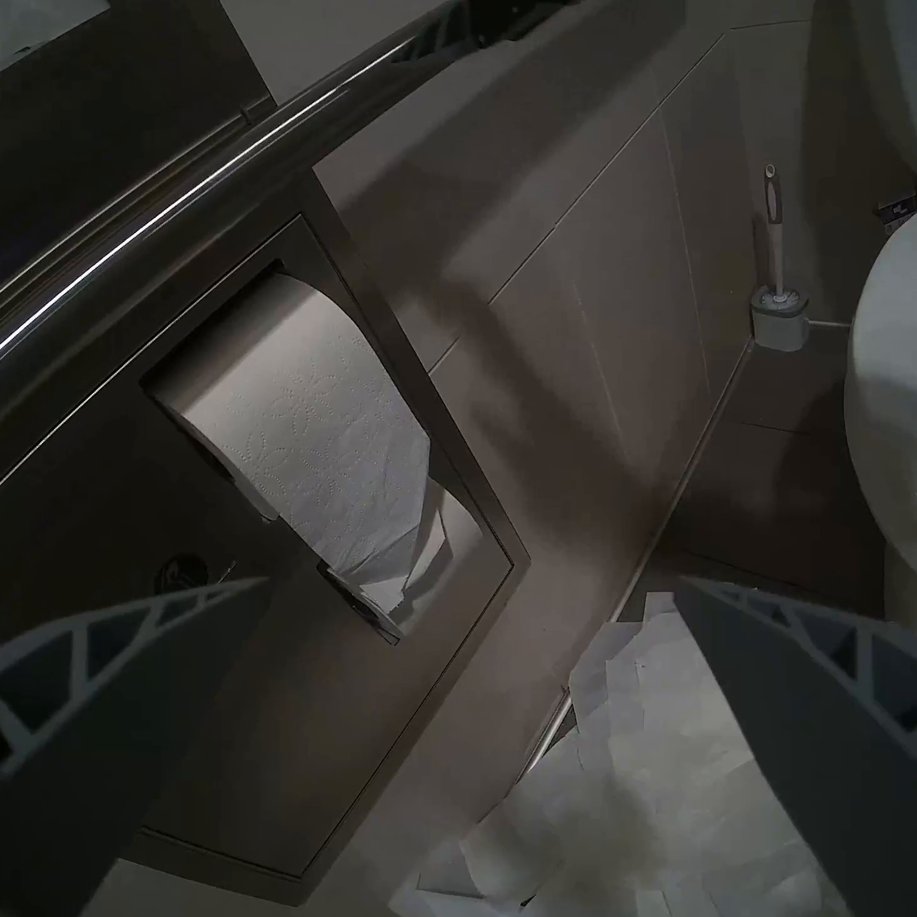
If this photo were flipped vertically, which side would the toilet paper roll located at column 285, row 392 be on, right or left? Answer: left
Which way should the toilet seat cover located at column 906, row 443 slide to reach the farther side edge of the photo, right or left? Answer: left
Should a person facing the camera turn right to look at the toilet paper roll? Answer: yes
